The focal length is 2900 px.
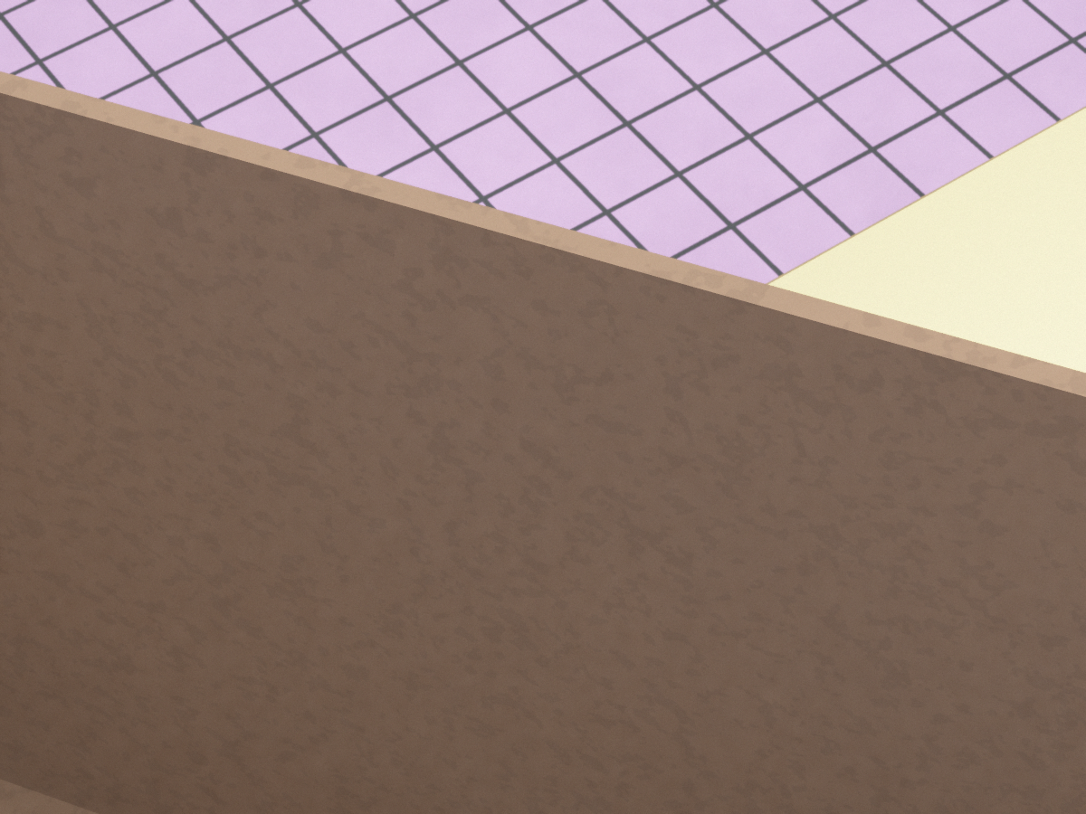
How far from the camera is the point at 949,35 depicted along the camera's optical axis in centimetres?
176.6

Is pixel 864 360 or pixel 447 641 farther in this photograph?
pixel 447 641

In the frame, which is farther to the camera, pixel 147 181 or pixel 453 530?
pixel 453 530

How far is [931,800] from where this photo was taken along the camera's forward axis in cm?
47.5

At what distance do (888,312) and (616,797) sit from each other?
0.21 metres

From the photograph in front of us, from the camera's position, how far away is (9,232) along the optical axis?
0.46 meters

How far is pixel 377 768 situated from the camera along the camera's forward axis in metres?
0.54

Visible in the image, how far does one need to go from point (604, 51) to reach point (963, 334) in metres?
1.11

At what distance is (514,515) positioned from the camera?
1.513 ft

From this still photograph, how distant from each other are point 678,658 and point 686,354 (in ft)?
0.25

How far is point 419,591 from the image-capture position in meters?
0.49

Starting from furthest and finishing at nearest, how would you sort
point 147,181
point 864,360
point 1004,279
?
point 1004,279
point 147,181
point 864,360

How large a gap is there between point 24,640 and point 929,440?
0.22 metres

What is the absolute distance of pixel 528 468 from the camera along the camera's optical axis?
1.475 feet

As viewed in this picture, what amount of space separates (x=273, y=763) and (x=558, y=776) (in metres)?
0.07

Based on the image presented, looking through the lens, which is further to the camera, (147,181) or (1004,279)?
(1004,279)

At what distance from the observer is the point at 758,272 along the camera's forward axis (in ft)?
5.41

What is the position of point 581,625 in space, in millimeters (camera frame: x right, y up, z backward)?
(6, -36, -477)

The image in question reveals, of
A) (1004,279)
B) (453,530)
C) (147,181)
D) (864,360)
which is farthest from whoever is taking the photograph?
(1004,279)

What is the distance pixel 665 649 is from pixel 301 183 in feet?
0.35

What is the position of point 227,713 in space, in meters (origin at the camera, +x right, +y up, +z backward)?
(-0.060, -0.058, -0.549)

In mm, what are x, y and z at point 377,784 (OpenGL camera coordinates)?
(-31, -71, -546)

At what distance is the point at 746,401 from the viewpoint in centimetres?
41.6
